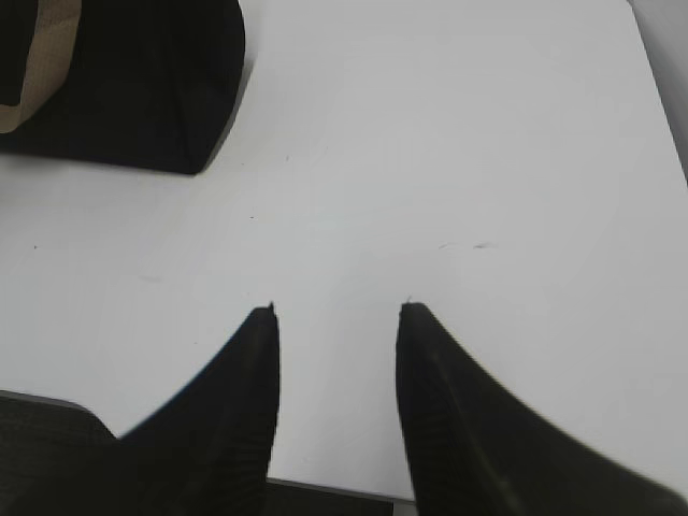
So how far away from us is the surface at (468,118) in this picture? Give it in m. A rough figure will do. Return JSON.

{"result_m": 0.44}

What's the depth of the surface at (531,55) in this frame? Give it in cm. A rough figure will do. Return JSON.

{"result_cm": 49}

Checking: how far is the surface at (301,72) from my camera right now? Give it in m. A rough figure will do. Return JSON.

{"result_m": 0.47}

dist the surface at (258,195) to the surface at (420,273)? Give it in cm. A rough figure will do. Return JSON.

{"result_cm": 13}

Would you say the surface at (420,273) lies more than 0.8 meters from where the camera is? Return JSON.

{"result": false}

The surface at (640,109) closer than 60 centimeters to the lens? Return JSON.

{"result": true}

